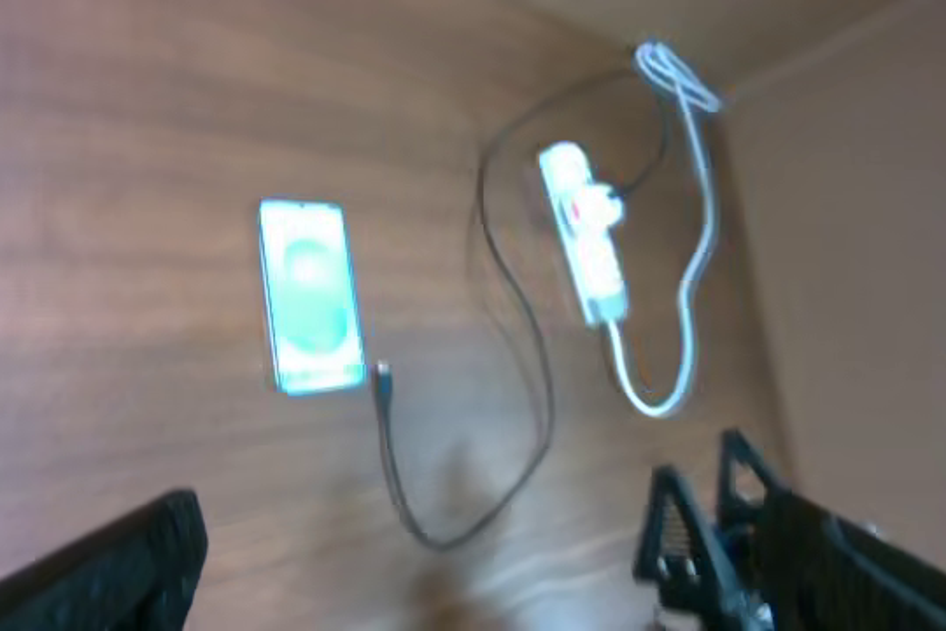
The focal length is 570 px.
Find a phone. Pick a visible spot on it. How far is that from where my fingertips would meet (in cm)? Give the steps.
Where the fingertips would meet: at (478, 518), depth ≈ 9.5 cm
Phone: at (314, 332), depth ≈ 43.8 cm
Ahead = object depth − fingertip depth = 43.8 − 9.5 = 34.3 cm
Right of the fingertips ≈ -13.0 cm
Down from the fingertips ≈ -2.3 cm
Straight-line distance = √(ahead² + right² + down²) = √(34.3² + (-13.0)² + (-2.3)²) = 36.8 cm
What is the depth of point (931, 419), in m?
0.741
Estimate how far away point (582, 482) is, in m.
0.591
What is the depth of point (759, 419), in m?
0.846
